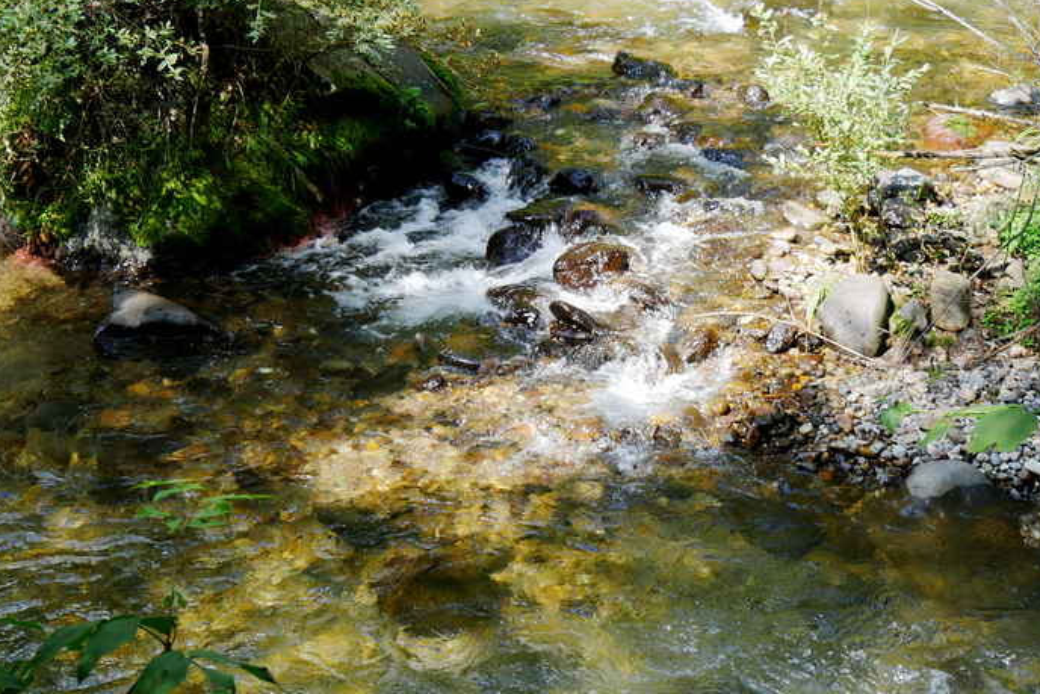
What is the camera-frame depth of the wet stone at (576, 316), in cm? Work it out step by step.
Edges: (549, 304), (596, 327)
Real size across the line of sight ≈ 35.6 cm
Size in the image = sqrt((596 - 549)^2 + (327 - 304)^2) = 52 px
Focal length ≈ 940 px
Distance from the camera = focal length * real size / size in the image = 940 * 35.6 / 52 = 643.5 cm
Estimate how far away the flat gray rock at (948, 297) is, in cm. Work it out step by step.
Edges: (950, 271), (950, 330)
Real size across the line of sight ≈ 37.5 cm
Size in the image = 330 - 271 = 59 px
Distance from the camera = focal length * real size / size in the image = 940 * 37.5 / 59 = 597.5 cm
